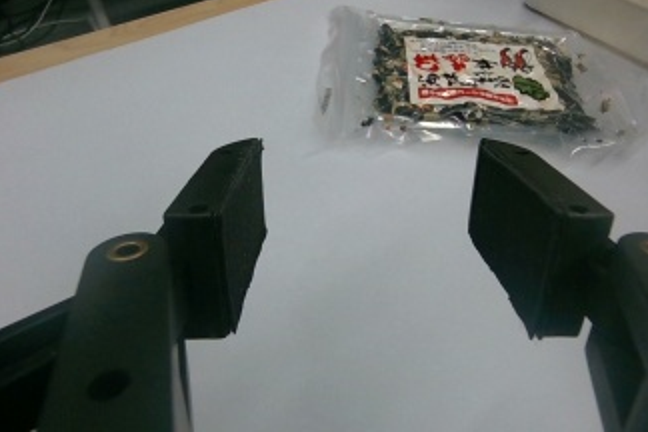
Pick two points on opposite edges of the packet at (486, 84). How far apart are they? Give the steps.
Physical size ≈ 25.1 cm
Endpoints: (321, 69), (622, 98)
Apparent size = sqrt((622 - 321)^2 + (98 - 69)^2) = 302 px
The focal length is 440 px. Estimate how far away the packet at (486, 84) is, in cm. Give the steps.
Distance = focal length * physical size / apparent size = 440 * 25.1 / 302 = 36.6 cm
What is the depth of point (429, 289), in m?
0.25
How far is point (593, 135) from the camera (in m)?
0.32
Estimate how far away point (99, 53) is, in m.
0.38
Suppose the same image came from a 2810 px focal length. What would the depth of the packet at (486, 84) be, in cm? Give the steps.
Distance = focal length * physical size / apparent size = 2810 * 25.1 / 302 = 233.5 cm
